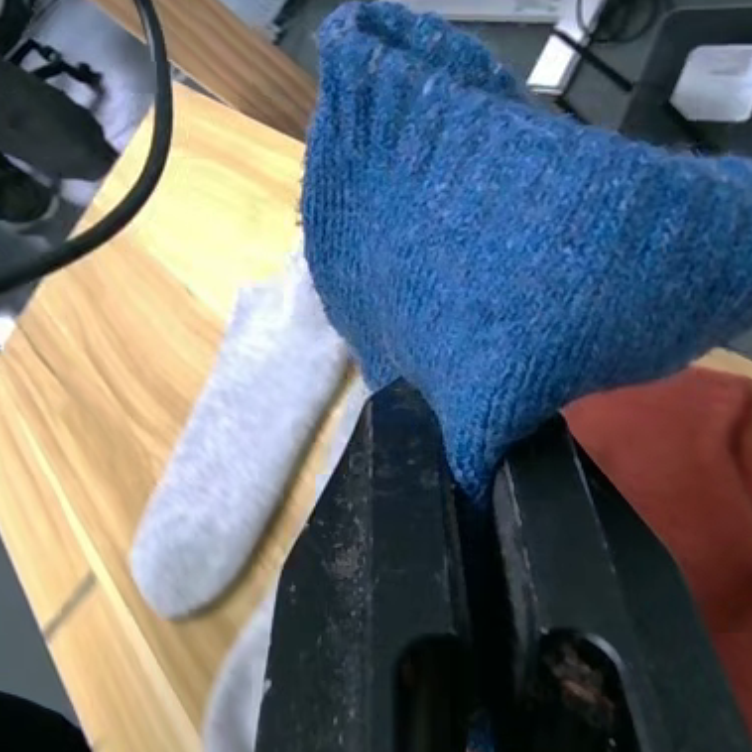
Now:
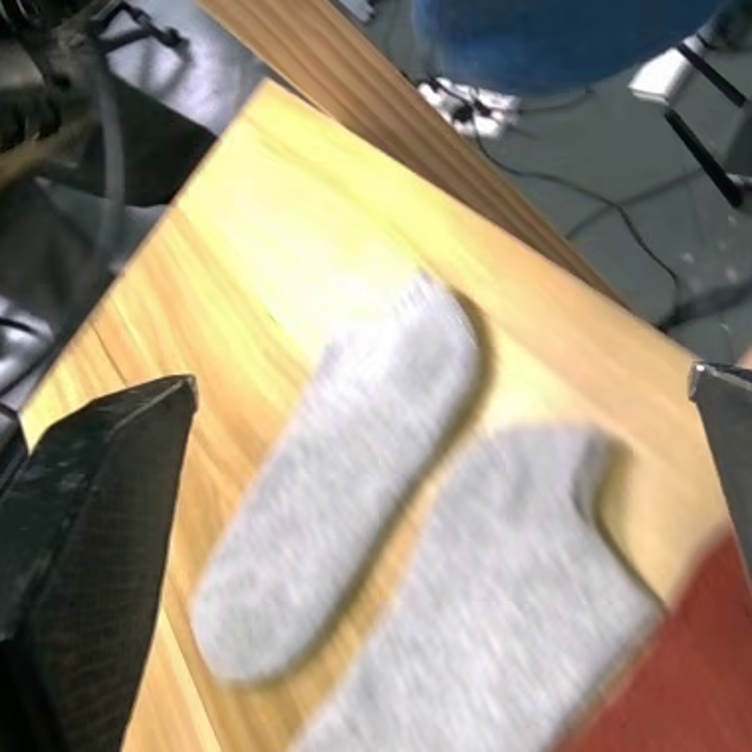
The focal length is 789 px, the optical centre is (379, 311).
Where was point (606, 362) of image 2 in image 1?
hidden
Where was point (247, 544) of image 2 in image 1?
[177, 490]
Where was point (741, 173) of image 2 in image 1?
hidden
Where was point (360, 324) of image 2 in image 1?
[267, 284]
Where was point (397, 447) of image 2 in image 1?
[306, 381]
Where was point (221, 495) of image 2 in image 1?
[151, 455]
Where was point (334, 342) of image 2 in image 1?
[242, 299]
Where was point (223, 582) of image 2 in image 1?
[158, 527]
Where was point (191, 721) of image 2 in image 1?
[138, 658]
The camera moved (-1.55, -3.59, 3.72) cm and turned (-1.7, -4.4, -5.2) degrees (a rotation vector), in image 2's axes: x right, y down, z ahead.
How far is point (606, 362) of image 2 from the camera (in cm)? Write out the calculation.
Same point in image 1: hidden, so can't triangulate
Estimated depth ≈ 29.0 cm
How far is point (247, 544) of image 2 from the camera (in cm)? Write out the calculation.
Same point in image 1: (177, 490)
Lens distortion: small
With the camera's turn undone = (177, 490) rotated by (1.7, 4.4, 5.2) degrees = (227, 447)
Parallax in y = 447 - 544 = -97 px
Pixels from centre = 447 - 311 = 136 px
Depth = (focal length * move down - pixels from centre * move ahead) / parallax = (789 * (-3.59) - 136 * 3.72) / (-97) = (-2832.51 - 505.92) / (-97) = -3338.43 / (-97) = 34.4 cm
